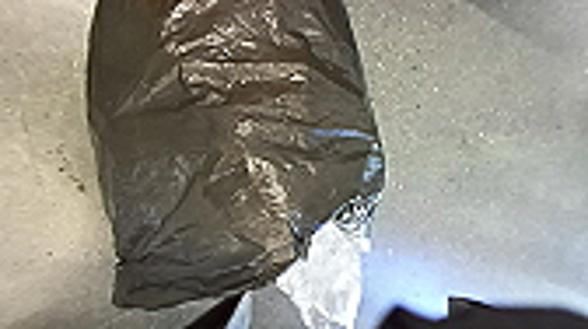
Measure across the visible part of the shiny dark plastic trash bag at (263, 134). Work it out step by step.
Physical size ≈ 22.7 cm
Edges: (99, 158), (373, 119)
Size in pixels = √((373 − 99)² + (158 − 119)²) = 277 px
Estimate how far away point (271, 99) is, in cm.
22.6
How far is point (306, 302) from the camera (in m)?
0.255
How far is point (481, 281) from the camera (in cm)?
78.0
